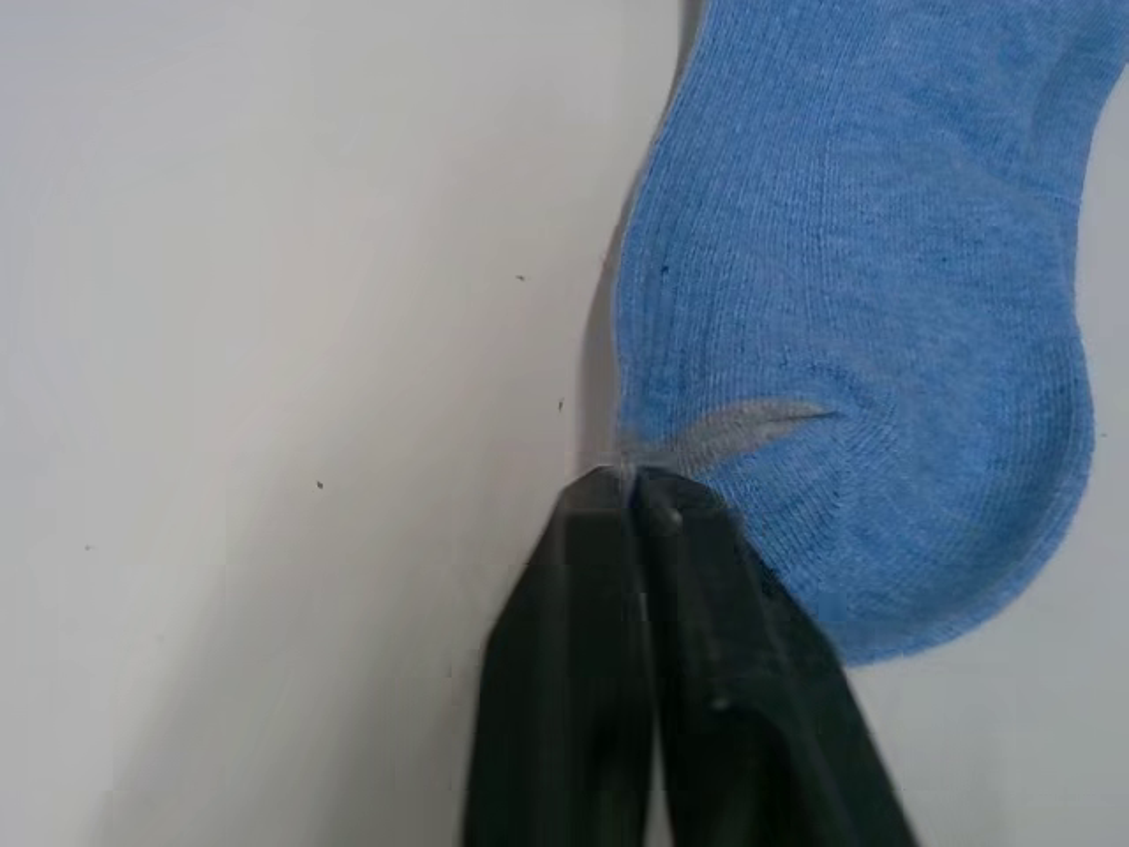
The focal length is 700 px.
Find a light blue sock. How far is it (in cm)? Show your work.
Position in the image: (849, 343)
Opposite edges: (616, 297), (1078, 338)
Apparent size = √((1078 - 616)² + (338 - 297)²) = 464 px
True size ≈ 8.4 cm
Depth = focal length · true size / apparent size = 700 · 8.4 / 464 = 12.7 cm
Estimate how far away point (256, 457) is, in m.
0.12
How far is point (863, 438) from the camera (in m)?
0.11
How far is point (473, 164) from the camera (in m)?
0.15
